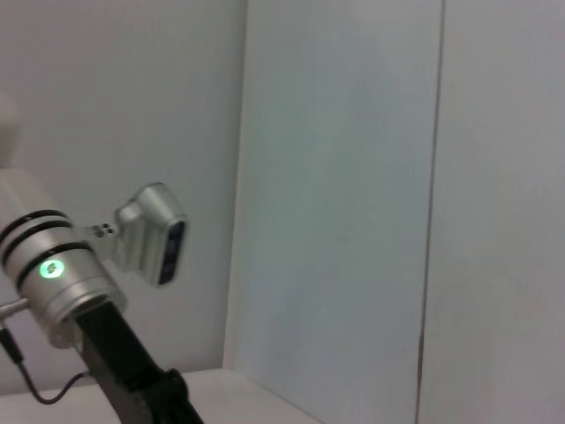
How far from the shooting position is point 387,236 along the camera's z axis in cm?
61.9

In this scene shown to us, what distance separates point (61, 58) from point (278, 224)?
39.4cm

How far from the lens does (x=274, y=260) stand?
818 millimetres

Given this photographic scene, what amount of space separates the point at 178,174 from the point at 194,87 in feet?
0.482

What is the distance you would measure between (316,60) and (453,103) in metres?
0.263

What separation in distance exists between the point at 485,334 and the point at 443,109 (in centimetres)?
22.6

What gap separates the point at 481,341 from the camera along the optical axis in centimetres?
50.8

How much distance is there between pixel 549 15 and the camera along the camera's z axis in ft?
1.501

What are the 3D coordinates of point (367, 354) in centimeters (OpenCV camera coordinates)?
(9.4, 16.7, 63.4)

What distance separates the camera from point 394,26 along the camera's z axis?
0.611 m

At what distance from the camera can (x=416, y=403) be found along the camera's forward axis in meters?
0.573

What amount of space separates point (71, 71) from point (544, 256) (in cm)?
66.9

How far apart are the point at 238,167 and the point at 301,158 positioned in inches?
7.20

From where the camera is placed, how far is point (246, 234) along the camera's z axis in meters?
0.887

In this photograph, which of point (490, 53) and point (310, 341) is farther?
point (310, 341)

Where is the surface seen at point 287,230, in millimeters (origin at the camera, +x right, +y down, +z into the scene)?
(-1, 26, 794)

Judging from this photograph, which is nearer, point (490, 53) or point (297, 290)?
point (490, 53)

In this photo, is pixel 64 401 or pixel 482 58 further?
pixel 64 401

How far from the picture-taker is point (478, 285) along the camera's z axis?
1.688 feet

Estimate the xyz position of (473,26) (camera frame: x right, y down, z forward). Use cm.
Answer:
(17.9, -18.0, 52.1)

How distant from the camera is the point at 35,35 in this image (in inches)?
29.71
